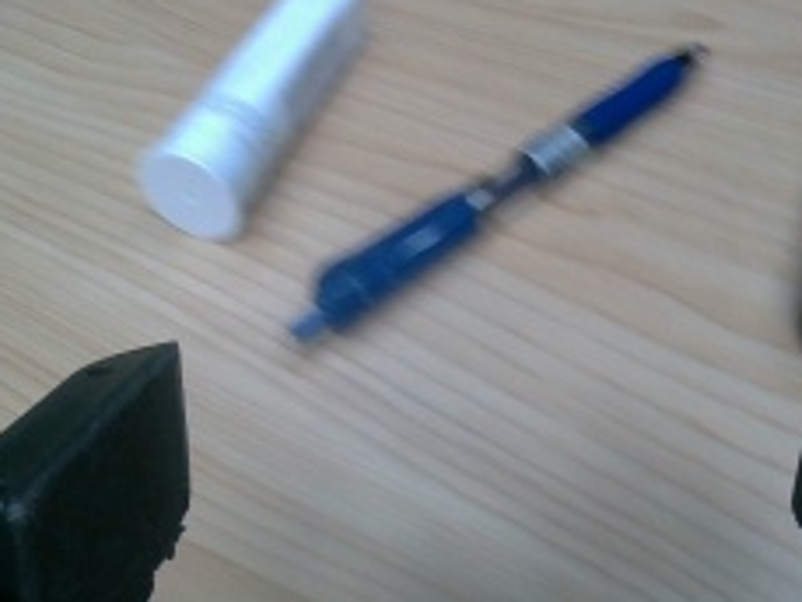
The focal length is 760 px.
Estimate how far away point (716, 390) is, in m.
0.16
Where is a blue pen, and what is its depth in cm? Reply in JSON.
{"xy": [499, 194], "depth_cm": 18.6}
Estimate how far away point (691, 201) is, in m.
0.19
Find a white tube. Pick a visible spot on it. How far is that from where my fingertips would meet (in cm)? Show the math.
Where the fingertips would meet: at (475, 397), depth: about 11.2 cm
White tube: at (253, 103), depth: about 18.7 cm
Ahead = object depth - fingertip depth = 18.7 - 11.2 = 7.5 cm
Right of the fingertips: about -4.9 cm
Down from the fingertips: about -6.8 cm
Total distance = sqrt(ahead^2 + right^2 + down^2) = sqrt(7.5^2 + (-4.9)^2 + (-6.8)^2) = 11.2 cm
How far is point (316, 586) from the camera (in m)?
0.14
